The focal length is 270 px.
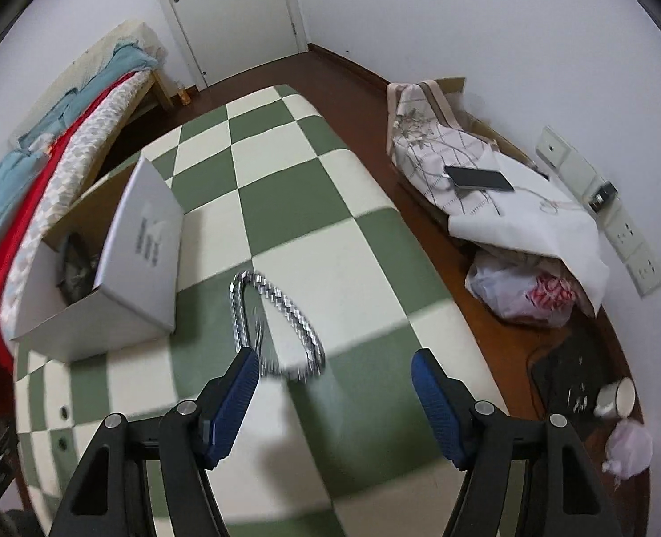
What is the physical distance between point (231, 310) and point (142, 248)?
7.4 centimetres

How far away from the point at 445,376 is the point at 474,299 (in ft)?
1.910

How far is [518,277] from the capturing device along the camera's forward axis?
45.4 cm

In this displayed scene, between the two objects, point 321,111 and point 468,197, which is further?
point 321,111

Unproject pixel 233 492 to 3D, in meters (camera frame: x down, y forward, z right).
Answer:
(0.124, 0.108, -0.056)

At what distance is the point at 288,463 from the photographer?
0.116 meters

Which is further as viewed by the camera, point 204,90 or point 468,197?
point 204,90

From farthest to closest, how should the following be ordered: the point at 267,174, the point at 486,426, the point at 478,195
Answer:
1. the point at 478,195
2. the point at 267,174
3. the point at 486,426

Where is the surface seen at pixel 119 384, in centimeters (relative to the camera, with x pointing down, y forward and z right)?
(8.6, 14.9, -16.2)

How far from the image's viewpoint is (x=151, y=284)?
0.151 metres

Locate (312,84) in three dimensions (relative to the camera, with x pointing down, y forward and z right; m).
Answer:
(-1.054, 1.310, -0.109)

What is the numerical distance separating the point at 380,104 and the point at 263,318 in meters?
1.242

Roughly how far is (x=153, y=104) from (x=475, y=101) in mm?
2256

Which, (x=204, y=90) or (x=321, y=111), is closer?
(x=321, y=111)

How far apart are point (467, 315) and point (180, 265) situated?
0.582 m

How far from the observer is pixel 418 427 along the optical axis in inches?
4.58

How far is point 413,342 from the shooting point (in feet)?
0.457

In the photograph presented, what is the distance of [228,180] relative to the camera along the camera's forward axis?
0.766 ft

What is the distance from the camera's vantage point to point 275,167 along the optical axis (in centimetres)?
23.0

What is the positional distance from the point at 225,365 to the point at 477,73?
2.893 ft

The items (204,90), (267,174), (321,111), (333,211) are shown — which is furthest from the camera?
(204,90)

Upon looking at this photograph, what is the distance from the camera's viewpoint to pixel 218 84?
1666 mm

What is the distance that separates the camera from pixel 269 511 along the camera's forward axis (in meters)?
0.101
